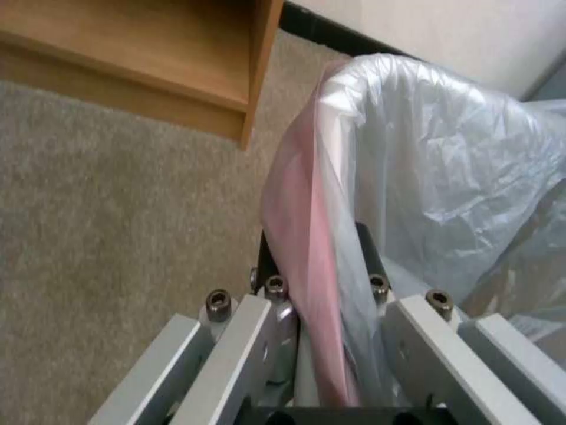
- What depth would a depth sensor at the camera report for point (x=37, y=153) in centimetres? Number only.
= 34.6
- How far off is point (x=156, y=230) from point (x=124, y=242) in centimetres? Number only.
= 3.8
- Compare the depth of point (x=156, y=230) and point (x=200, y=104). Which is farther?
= point (x=200, y=104)
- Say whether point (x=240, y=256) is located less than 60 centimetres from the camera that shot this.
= yes
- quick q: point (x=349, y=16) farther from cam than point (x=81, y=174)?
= yes
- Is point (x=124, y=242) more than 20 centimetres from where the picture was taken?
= yes
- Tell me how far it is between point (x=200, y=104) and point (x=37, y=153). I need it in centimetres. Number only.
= 20.2
